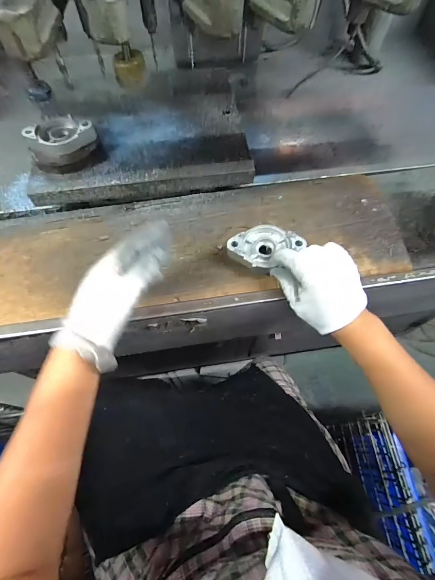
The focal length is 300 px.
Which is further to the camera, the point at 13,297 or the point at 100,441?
the point at 100,441

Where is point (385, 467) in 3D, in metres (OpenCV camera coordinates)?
(0.390, 0.412, 0.692)

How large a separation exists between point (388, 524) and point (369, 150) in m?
0.81

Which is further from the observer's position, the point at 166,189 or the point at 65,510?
the point at 166,189

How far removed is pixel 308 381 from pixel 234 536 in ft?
3.21

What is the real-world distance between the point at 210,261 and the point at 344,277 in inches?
7.15

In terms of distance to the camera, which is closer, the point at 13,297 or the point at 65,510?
the point at 65,510

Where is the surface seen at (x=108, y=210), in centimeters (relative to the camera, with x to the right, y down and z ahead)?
(-17.5, -12.7, 47.8)

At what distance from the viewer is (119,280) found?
0.972ft

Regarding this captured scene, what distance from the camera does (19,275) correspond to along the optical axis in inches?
16.68

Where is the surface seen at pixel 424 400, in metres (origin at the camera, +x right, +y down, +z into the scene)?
(0.241, 0.129, 0.348)

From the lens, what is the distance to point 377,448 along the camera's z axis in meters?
0.72

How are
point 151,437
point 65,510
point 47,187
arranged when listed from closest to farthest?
point 65,510, point 47,187, point 151,437

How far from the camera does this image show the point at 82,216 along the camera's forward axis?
1.532ft

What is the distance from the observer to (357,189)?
1.589ft

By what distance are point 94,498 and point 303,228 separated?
0.55 meters

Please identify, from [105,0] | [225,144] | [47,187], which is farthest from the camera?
[225,144]

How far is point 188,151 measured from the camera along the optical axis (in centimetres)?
48.5

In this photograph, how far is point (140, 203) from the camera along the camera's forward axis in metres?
0.49

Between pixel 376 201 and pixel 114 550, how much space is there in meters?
0.68

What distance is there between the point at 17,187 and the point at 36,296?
24.6 centimetres

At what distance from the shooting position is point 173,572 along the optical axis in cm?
38.7

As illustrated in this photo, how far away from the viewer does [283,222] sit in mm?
457
